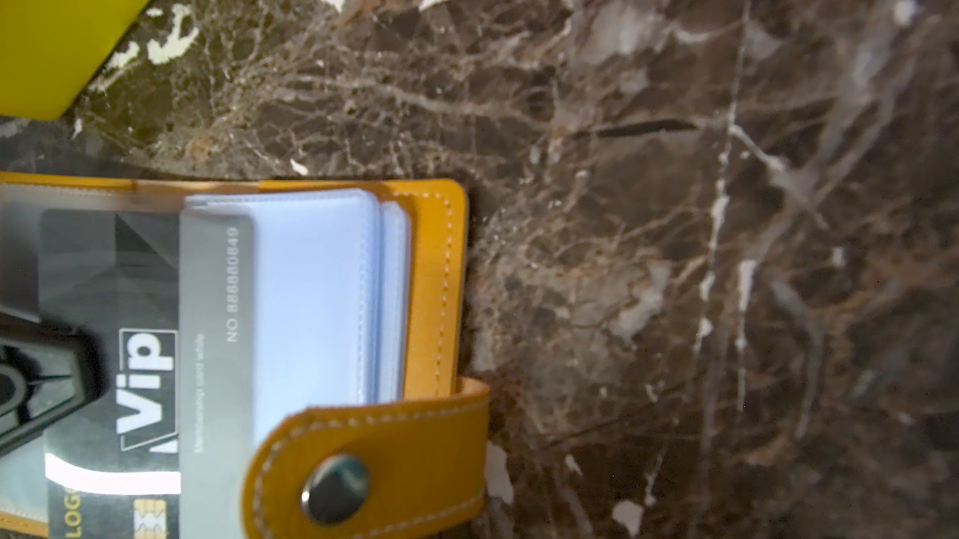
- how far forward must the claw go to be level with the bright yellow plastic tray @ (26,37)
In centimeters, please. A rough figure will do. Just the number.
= 7
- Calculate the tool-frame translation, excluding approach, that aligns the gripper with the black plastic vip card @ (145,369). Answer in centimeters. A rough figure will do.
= left by 7, then up by 2
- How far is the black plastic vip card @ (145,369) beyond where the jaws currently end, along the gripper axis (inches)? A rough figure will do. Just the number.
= 1
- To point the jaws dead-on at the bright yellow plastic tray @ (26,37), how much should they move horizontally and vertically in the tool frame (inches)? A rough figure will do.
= left by 4, then up by 4
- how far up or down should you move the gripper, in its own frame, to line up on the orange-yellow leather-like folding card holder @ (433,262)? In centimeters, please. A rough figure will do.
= up by 5
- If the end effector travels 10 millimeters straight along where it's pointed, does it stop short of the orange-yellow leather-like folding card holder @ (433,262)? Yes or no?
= Yes.
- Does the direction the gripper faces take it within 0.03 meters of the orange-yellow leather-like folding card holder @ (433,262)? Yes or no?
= No.
